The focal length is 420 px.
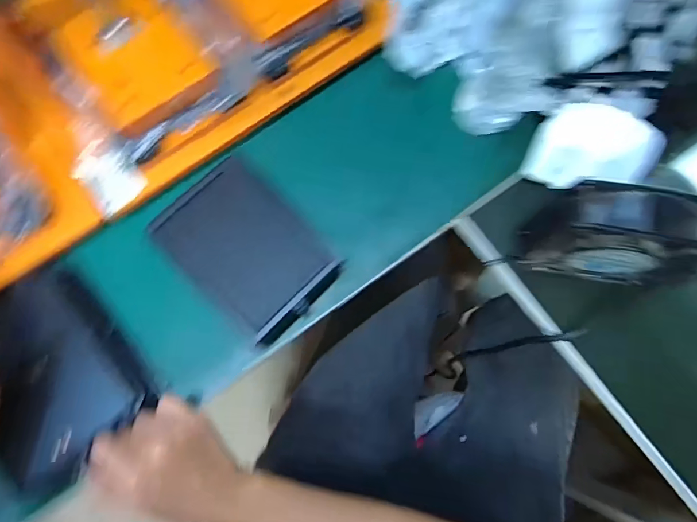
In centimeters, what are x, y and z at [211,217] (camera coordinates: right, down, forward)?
(-13.8, -4.4, 42.5)

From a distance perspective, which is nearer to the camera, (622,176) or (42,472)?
(42,472)

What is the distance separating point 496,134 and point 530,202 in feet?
0.31

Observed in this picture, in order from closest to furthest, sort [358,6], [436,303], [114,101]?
[114,101]
[358,6]
[436,303]

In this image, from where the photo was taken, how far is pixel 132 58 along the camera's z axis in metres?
0.40

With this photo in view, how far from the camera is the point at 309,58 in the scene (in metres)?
0.45

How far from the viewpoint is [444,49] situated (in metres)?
0.47

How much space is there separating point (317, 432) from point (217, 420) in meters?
0.23

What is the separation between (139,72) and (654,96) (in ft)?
1.64

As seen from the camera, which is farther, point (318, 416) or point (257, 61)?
point (318, 416)

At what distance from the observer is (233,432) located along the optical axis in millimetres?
650

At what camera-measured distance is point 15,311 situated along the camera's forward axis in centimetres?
36.9

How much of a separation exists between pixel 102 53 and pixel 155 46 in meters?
0.05

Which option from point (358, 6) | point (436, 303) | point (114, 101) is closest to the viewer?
point (114, 101)

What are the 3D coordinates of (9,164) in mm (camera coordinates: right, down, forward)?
(-319, -91, 397)

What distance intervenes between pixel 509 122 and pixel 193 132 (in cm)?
32.7

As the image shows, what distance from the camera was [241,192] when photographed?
1.411 feet

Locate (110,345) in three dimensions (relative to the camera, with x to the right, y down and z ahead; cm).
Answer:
(-21.8, 7.7, 38.6)

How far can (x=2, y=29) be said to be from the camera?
1.237 ft

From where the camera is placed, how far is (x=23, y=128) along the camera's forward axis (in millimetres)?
436

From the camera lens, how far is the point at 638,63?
43.0 cm

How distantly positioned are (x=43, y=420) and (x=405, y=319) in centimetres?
36.7
